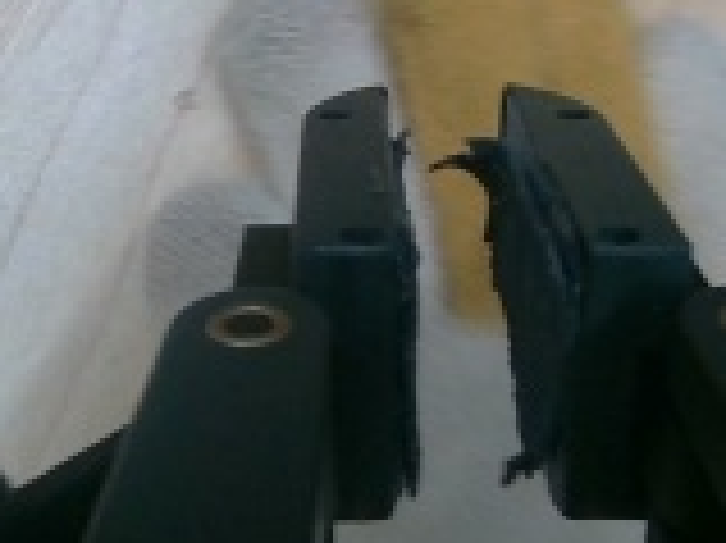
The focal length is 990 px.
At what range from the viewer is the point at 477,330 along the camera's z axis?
147 millimetres

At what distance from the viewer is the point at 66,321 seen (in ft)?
0.478

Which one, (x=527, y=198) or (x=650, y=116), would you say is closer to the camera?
(x=527, y=198)

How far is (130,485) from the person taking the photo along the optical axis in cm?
6.1

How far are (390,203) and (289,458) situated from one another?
0.101 ft

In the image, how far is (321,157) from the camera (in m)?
0.098

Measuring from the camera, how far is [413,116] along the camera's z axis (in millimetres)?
154

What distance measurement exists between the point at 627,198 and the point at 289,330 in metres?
0.033

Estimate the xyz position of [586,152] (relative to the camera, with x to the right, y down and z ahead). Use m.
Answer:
(0.022, -0.012, 0.096)

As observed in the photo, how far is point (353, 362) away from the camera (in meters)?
0.082

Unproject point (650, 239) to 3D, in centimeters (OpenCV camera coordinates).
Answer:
(2.4, -0.3, 8.1)

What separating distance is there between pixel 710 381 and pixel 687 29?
0.353ft

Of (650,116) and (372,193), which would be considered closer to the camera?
(372,193)

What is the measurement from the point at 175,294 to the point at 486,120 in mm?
54

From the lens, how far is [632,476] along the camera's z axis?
0.084m

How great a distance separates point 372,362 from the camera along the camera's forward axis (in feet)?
0.269

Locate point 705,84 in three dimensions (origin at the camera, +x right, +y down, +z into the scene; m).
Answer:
(0.056, -0.031, 0.160)

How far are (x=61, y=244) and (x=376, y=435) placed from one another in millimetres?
81

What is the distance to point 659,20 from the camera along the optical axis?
162 mm

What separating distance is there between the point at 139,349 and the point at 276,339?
75 millimetres
